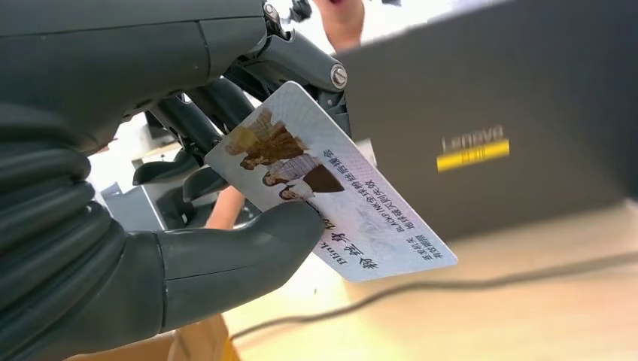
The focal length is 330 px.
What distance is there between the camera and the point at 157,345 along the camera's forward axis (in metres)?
0.232

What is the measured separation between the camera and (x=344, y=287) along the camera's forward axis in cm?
37.6
